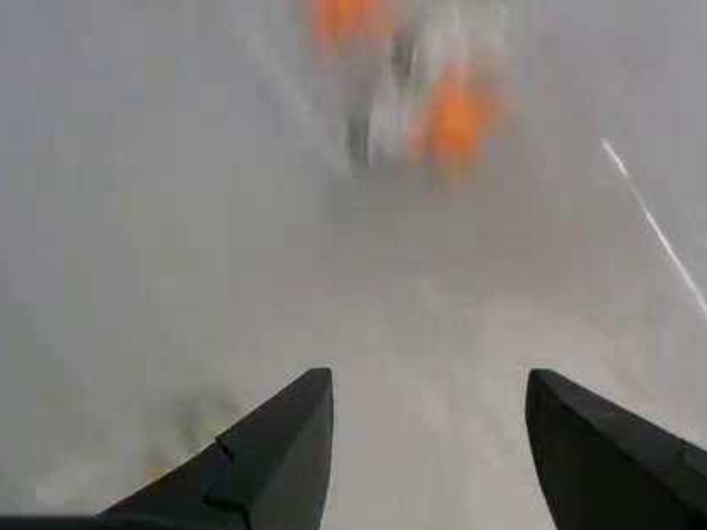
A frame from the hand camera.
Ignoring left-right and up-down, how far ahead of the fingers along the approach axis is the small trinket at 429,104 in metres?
0.074 meters
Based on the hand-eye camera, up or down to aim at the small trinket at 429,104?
up
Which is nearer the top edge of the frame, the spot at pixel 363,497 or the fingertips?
the fingertips
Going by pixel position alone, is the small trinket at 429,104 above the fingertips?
yes
